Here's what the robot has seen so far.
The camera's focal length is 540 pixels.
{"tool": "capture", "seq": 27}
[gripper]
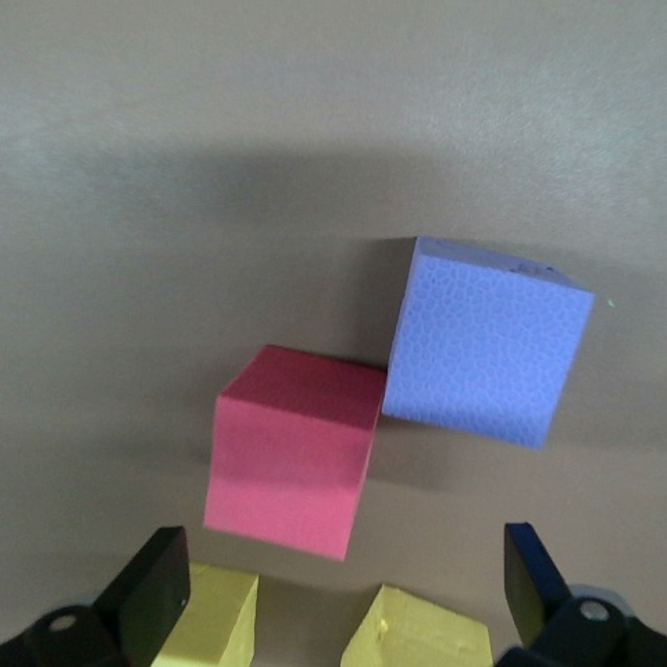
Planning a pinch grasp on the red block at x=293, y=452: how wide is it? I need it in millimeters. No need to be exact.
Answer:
60 mm
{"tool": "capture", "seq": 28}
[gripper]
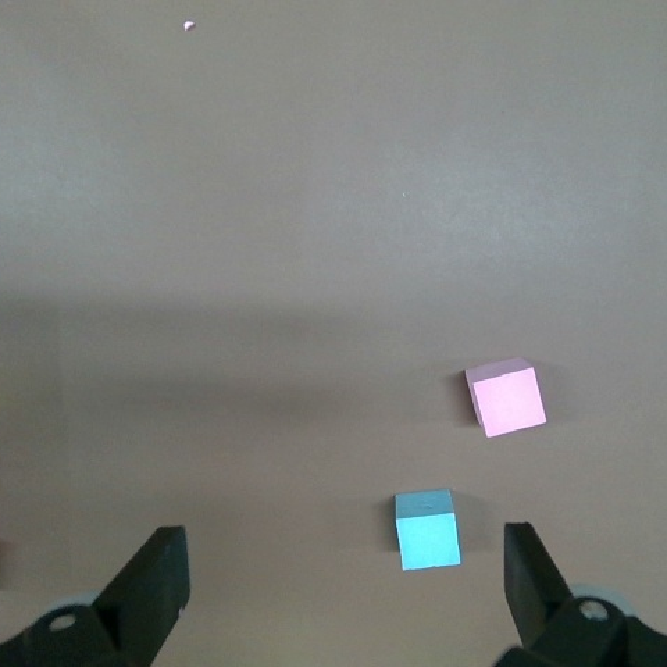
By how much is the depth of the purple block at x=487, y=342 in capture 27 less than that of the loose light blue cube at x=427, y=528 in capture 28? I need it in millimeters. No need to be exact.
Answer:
379 mm
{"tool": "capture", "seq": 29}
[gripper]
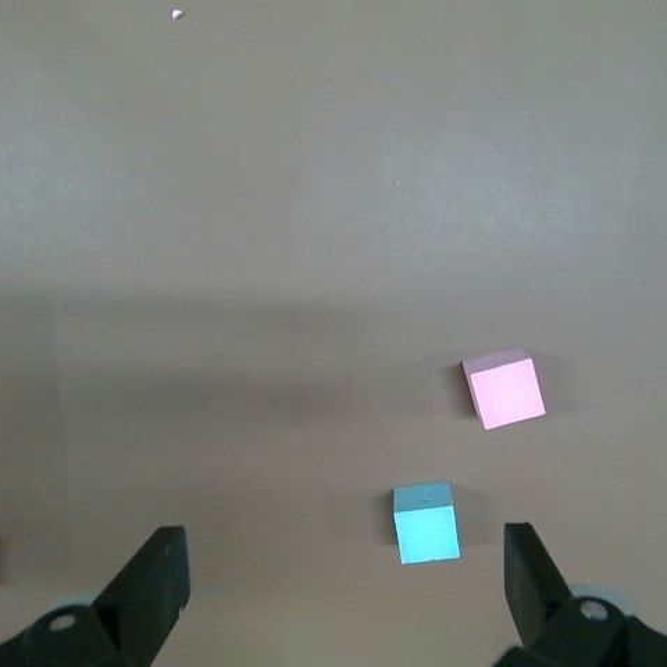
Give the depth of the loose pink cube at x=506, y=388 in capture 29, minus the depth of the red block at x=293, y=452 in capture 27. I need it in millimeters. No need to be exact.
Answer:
324 mm
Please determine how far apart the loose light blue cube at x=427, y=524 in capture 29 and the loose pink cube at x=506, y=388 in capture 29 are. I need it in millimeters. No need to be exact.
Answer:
165 mm
